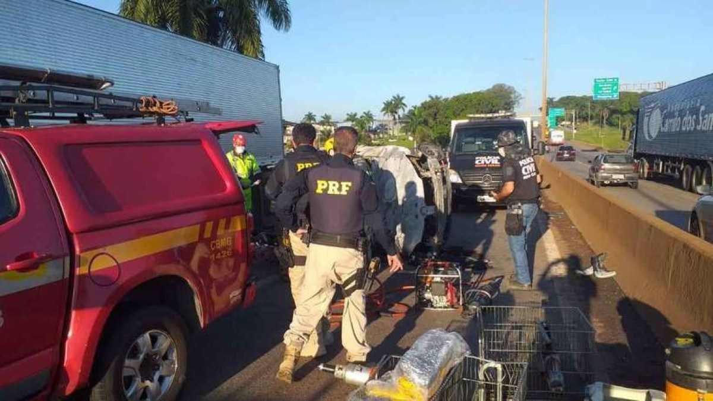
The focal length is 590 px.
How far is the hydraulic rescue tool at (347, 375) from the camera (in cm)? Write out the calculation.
Edge pixels: (317, 367), (376, 375)
Real span parallel to the image plane ~ 32.9 cm
Span in the image = sqrt((376 - 317)**2 + (375 - 367)**2) = 60 px
Distance = focal length * real span / span in the image = 590 * 32.9 / 60 = 323.5 cm
